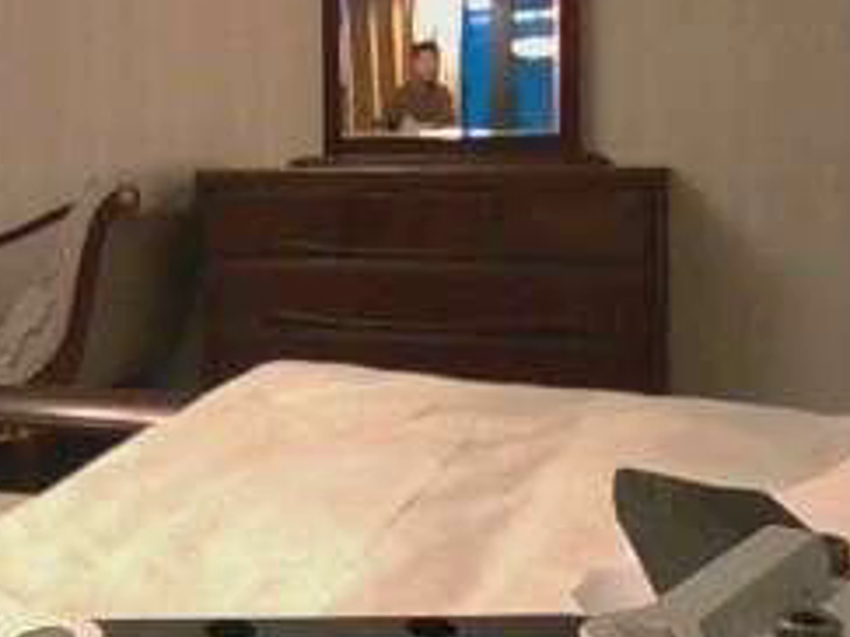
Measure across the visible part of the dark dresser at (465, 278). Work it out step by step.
Physical size ≈ 108.9 cm
Opposite edges: (204, 278), (662, 278)
Size in the image = 662 - 204 = 458 px
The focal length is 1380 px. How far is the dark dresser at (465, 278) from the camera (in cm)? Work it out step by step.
Distance from the camera = focal length * physical size / size in the image = 1380 * 108.9 / 458 = 328.1 cm
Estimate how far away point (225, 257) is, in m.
3.425
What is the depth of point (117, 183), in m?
3.277
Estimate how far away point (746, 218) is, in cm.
348.0
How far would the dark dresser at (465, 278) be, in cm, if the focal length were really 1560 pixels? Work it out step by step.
Distance from the camera = focal length * physical size / size in the image = 1560 * 108.9 / 458 = 370.9 cm
